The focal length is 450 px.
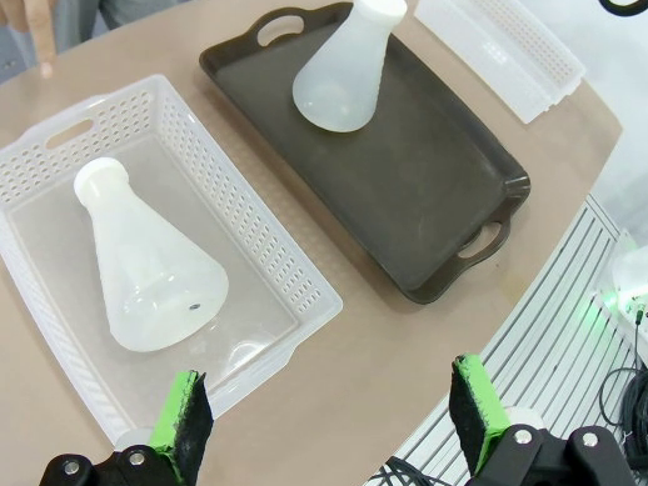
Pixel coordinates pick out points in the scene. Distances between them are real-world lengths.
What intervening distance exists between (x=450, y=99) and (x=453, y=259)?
9.35 inches

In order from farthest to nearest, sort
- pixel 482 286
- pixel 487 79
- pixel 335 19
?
1. pixel 487 79
2. pixel 335 19
3. pixel 482 286

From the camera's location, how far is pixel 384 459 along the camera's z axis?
1.322 feet

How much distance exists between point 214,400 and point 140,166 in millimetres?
258

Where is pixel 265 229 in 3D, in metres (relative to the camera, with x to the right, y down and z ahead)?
(-0.050, -0.012, 0.390)

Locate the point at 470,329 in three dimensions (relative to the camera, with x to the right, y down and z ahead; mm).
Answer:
(167, 97, 490)

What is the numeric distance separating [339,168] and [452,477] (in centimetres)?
44.2

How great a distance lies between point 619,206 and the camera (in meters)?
1.462

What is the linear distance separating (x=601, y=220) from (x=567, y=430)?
473 mm

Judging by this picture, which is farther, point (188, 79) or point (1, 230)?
point (188, 79)

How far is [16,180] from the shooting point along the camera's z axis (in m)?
0.356

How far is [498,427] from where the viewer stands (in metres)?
0.101

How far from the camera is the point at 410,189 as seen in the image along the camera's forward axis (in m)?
0.535

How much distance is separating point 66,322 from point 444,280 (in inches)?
14.99

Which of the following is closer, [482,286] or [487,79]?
[482,286]

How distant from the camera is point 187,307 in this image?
33.6 centimetres

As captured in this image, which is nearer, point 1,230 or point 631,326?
point 1,230

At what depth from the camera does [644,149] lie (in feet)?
4.170

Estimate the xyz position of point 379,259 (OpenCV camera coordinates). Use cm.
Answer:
(5.7, 1.6, 45.9)

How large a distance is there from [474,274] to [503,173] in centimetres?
16.7

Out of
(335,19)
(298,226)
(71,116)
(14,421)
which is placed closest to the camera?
(14,421)

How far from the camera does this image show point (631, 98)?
1.221 metres

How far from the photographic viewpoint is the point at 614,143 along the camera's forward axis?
773mm
